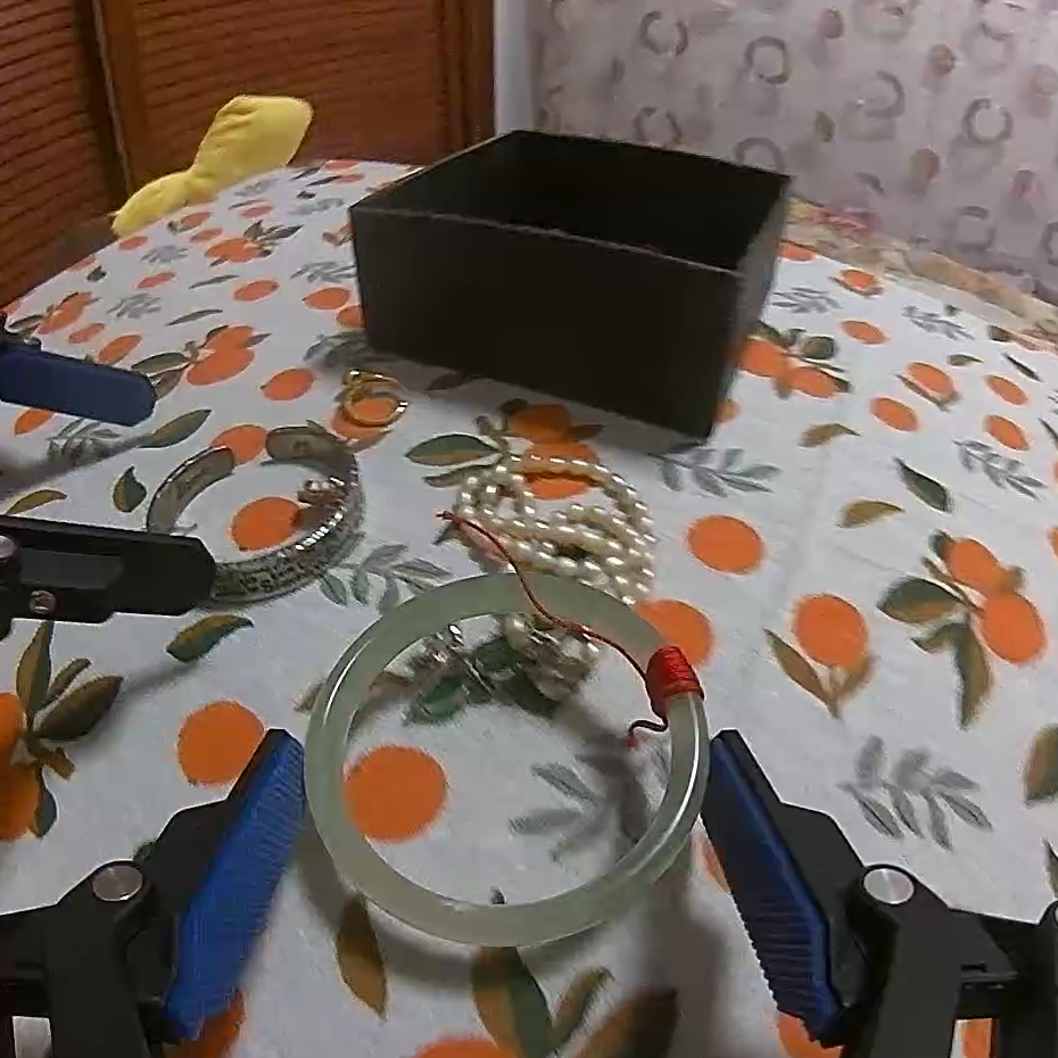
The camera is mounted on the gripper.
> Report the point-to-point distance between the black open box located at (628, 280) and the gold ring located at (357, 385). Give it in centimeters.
10.0 centimeters
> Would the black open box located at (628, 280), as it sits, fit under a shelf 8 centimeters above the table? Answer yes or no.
Yes
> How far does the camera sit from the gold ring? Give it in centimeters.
23.1 centimeters
